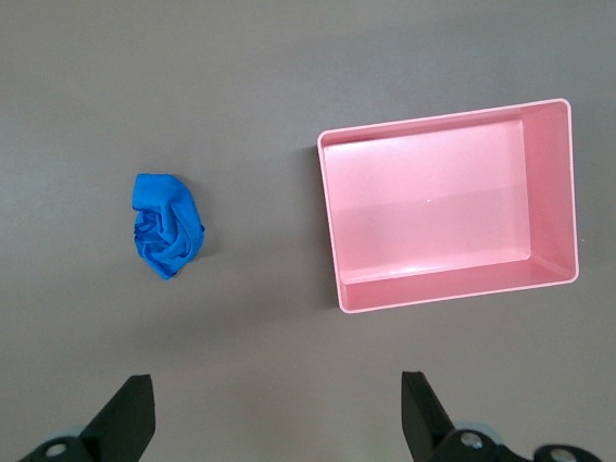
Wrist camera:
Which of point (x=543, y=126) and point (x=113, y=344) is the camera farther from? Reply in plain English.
As for point (x=543, y=126) and point (x=113, y=344), the farther away is point (x=113, y=344).
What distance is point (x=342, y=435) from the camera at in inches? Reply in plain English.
Relative to the camera, point (x=342, y=435) sits at a depth of 27 inches.
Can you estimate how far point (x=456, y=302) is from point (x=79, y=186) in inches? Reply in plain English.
The vector from point (x=79, y=186) to point (x=456, y=302) has a length of 23 inches.
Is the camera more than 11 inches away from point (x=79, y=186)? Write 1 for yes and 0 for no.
1
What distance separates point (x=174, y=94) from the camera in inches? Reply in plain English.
Seen from the camera, point (x=174, y=94) lies at a depth of 23 inches.
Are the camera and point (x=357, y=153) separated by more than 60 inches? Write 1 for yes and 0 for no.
0
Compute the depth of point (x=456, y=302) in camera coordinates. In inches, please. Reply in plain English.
The estimated depth of point (x=456, y=302) from the camera is 25 inches.
